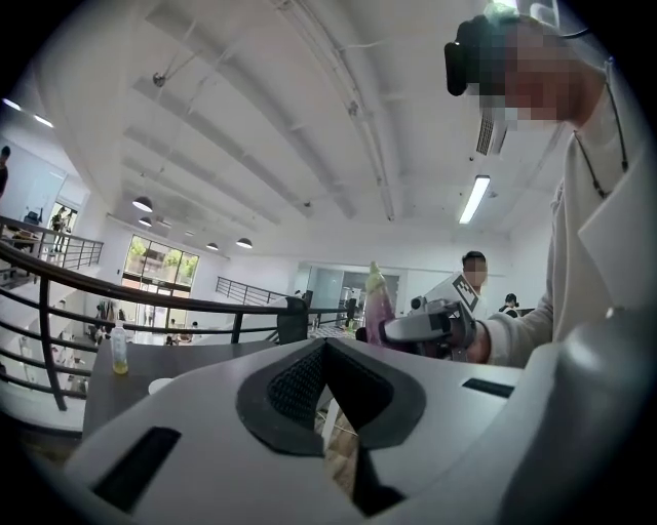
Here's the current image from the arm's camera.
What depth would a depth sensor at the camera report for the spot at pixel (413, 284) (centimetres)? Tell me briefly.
Roughly 337 centimeters.
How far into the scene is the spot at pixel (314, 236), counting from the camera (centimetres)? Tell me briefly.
Around 495 centimeters.
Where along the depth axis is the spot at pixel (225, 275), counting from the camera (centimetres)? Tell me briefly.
703 centimeters from the camera.
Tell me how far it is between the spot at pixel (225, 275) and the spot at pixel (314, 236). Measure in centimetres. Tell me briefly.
That's roughly 538 centimeters.
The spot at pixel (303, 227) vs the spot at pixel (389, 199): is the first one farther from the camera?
Yes
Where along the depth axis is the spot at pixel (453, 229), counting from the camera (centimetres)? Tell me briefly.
305 centimeters from the camera.
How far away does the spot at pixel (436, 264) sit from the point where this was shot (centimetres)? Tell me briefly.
About 313 centimeters from the camera.
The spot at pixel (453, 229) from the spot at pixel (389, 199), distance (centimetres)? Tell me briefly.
About 180 centimeters.
